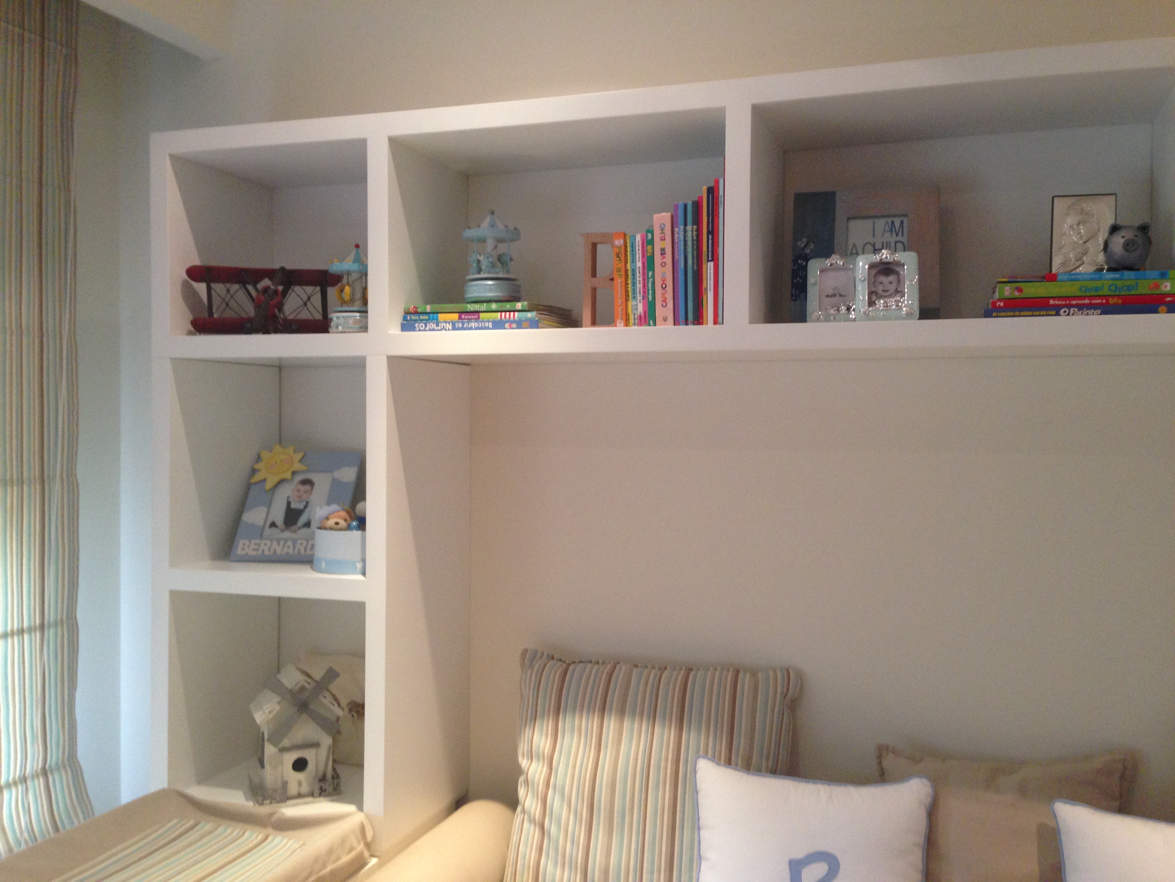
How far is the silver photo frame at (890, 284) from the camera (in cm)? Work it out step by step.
Opposite edges: (886, 249), (886, 320)
True span ≈ 11.9 cm
Apparent span = 320 − 249 = 71 px
Focal length ≈ 940 px
Distance from the camera = focal length × true span ÷ apparent span = 940 × 11.9 ÷ 71 = 157.5 cm
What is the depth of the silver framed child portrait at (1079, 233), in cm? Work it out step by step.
Opposite edges: (1085, 195), (1085, 272)
True span ≈ 13.2 cm
Apparent span = 272 − 195 = 77 px
Distance from the camera = focal length × true span ÷ apparent span = 940 × 13.2 ÷ 77 = 161.1 cm
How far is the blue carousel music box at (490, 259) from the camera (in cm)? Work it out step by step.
Opposite edges: (491, 210), (493, 302)
True span ≈ 18.3 cm
Apparent span = √((493 − 491)² + (302 − 210)²) = 92 px
Distance from the camera = focal length × true span ÷ apparent span = 940 × 18.3 ÷ 92 = 187.0 cm
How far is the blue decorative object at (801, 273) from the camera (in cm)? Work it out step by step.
Opposite edges: (805, 236), (795, 321)
True span ≈ 16.1 cm
Apparent span = √((805 − 795)² + (321 − 236)²) = 86 px
Distance from the camera = focal length × true span ÷ apparent span = 940 × 16.1 ÷ 86 = 176.0 cm
